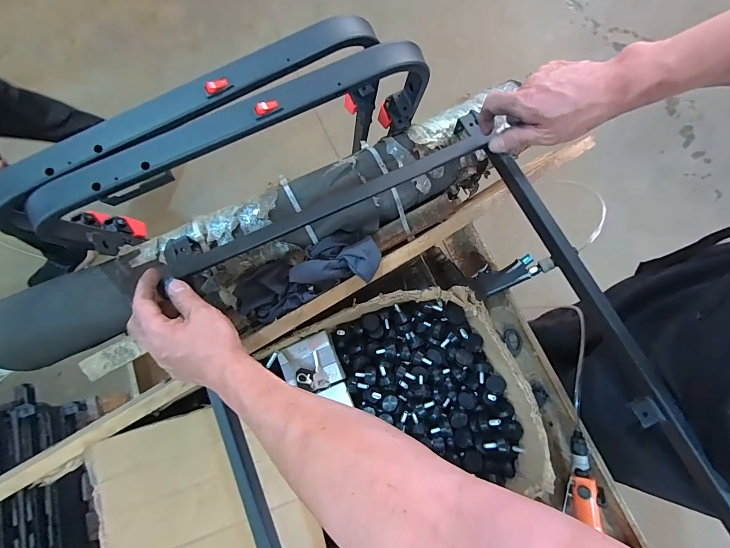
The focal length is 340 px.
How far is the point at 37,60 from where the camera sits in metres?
1.686

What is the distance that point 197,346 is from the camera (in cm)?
35.7

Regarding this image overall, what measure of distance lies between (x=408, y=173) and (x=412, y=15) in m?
1.599

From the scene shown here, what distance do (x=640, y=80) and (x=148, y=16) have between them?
2309 mm

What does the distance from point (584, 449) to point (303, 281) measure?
551mm

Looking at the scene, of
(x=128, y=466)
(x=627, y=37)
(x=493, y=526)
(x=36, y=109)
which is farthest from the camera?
(x=627, y=37)

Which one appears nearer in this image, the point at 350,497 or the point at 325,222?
the point at 350,497

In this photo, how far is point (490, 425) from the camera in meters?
0.522

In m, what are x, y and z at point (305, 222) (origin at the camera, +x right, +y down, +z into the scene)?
(-0.080, -0.070, 0.462)

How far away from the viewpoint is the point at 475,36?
5.495 feet

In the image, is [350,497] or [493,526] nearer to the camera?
[493,526]

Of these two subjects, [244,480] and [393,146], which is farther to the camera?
[393,146]

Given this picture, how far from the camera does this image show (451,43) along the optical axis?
65.25 inches

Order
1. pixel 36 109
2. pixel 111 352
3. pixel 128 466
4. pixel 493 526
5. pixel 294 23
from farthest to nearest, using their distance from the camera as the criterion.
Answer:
1. pixel 294 23
2. pixel 36 109
3. pixel 111 352
4. pixel 128 466
5. pixel 493 526

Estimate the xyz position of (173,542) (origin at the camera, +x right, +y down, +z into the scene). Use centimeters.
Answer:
(-24.5, 34.4, 43.8)

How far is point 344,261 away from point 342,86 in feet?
0.734

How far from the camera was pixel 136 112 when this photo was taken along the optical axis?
1.141ft

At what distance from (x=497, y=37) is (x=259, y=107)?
5.973 ft

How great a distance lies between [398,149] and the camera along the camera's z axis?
50.9 centimetres

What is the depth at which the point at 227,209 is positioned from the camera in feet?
1.675

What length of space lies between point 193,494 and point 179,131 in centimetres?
45.4

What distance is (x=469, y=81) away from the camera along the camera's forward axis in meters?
1.654

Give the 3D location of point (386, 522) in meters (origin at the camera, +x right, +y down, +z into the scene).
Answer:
(0.014, 0.165, 0.228)
